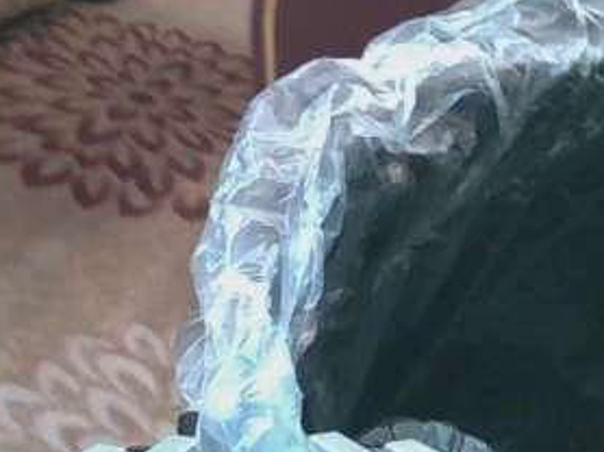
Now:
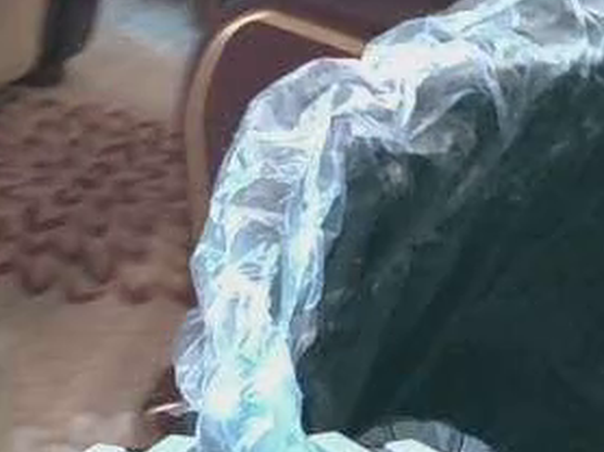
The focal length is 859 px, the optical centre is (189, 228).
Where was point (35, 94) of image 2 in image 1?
[92, 9]
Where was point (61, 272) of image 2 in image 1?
[115, 185]
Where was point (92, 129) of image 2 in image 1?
[149, 46]
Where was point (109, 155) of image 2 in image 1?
[166, 72]
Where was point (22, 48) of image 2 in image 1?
out of view
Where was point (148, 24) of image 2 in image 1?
out of view
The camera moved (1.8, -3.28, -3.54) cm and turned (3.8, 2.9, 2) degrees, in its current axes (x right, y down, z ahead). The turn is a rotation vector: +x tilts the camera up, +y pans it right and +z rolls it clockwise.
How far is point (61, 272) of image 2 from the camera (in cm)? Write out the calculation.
Same point in image 1: (115, 185)
Lens distortion: small
With the camera's turn undone = (115, 185) rotated by (-3.8, -2.9, -2) degrees = (71, 245)
Shift in y = 245 - 272 = -27 px
Pixels from centre = 245 - 228 = 17 px
Depth = (focal length * move down - pixels from centre * move ahead) / shift = (859 * (-3.28) - 17 * (-3.54)) / (-27) = (-2817.52 - (-60.18)) / (-27) = -2757.34 / (-27) = 102.1 cm
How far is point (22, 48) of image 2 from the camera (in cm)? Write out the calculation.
Same point in image 1: out of view, so can't triangulate
Depth ≈ 133.0 cm
